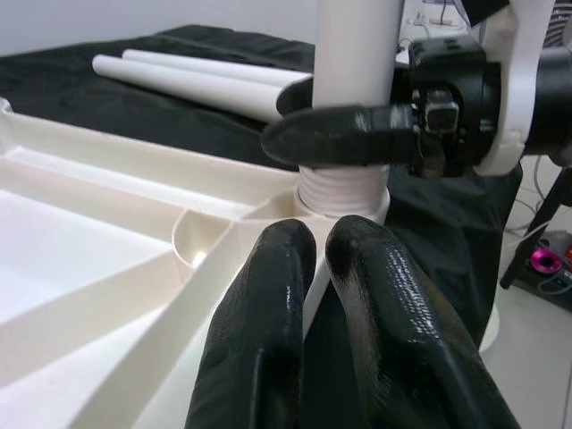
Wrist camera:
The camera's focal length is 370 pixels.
Q1. Tell me how far into the scene point (33, 254) sits, measured from the camera. Use a full sentence.
A1. The distance between the lens and point (33, 254) is 21.5 centimetres.

Q2. Which one is closer to the lens, point (205, 148) or point (73, 101), in this image? Use a full sentence.
A2. Depth-wise, of point (205, 148) and point (73, 101), the nearer is point (205, 148).

Q3. For this image, determine the depth of point (240, 308). Use a full sentence.
A3. Point (240, 308) appears at a camera distance of 6.3 centimetres.

Q4. Please tell me the depth of point (279, 298) as seen from the camera. Use a full sentence.
A4. Point (279, 298) has a depth from the camera of 6.4 centimetres.

Q5. Tell me the distance between the camera and point (341, 110). Use a full sentence.
A5. In camera coordinates, point (341, 110) has a depth of 16.6 centimetres.

Q6. Checking: how far is point (387, 123) from my camera right now? Use a full sentence.
A6. Judging by eye, point (387, 123) is 15.9 centimetres from the camera.

